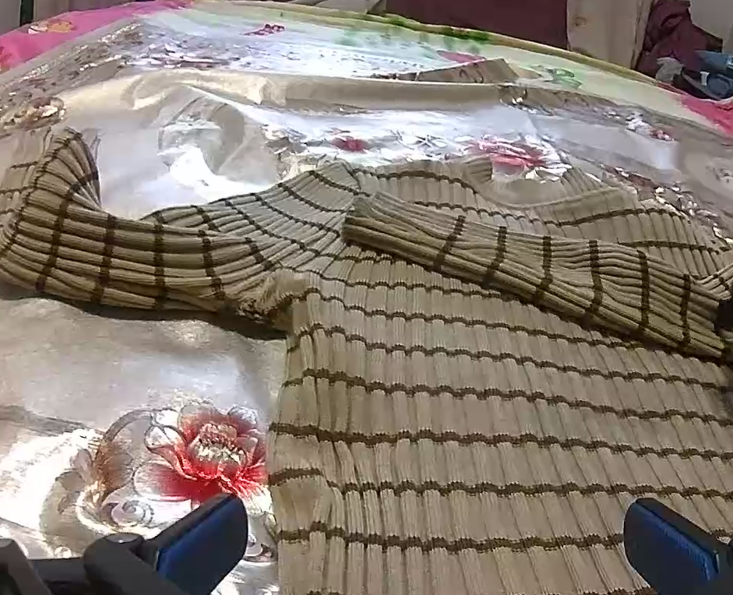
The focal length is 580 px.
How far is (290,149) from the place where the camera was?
457mm

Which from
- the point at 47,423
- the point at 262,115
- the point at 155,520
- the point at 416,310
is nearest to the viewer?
the point at 155,520

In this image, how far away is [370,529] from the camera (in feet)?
0.609

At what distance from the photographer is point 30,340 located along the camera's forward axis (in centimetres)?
24.1

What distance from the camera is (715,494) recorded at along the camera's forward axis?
0.707 feet

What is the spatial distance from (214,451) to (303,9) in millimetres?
1222

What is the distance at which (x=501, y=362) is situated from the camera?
27.3cm

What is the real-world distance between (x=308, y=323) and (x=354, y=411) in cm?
5.4

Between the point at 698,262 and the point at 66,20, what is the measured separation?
1063 mm

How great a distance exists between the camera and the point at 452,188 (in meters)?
0.422

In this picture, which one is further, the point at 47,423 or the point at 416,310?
the point at 416,310

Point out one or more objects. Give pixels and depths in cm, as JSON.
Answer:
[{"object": "sweater", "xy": [511, 449], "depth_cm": 22.6}]

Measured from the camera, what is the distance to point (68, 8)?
1854mm

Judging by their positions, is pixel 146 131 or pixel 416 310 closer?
pixel 416 310

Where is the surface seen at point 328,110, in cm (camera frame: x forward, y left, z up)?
(58.2, 4.2, 19.4)

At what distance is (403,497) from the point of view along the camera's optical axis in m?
0.201

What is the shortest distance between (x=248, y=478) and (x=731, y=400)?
0.255m

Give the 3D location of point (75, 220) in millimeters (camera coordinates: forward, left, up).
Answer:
(267, 147, 42)
